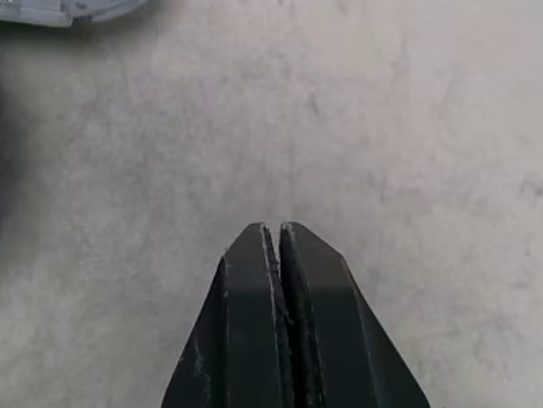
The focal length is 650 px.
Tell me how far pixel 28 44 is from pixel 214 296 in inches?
3.73

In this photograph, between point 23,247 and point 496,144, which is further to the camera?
point 496,144

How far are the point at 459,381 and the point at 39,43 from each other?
12.0cm

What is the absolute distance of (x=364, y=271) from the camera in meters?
0.140

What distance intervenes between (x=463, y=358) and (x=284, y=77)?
72 millimetres

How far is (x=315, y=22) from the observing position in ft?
0.596

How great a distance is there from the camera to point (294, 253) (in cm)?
8.9

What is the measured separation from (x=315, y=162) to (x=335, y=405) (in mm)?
85

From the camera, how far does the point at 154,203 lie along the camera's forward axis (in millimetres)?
126

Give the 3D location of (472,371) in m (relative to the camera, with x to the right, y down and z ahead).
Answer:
(0.041, 0.034, 0.139)

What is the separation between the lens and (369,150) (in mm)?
153

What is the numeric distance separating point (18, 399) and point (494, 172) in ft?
0.395

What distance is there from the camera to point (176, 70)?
161 mm

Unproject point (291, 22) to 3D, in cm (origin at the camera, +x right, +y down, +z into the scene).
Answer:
(0.6, -5.2, 18.1)

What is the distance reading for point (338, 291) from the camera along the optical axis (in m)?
0.079

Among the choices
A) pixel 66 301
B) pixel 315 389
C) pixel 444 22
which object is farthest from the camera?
pixel 444 22

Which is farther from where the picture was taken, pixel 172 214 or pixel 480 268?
pixel 480 268

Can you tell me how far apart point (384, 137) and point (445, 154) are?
0.055ft

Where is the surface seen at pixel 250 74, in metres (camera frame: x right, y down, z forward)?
(-0.006, -0.034, 0.169)

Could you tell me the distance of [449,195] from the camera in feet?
0.514

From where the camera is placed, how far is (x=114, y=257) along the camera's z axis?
0.387 ft

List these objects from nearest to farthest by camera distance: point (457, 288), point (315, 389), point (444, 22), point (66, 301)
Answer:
1. point (315, 389)
2. point (66, 301)
3. point (457, 288)
4. point (444, 22)

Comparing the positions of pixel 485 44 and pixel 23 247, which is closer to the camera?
pixel 23 247
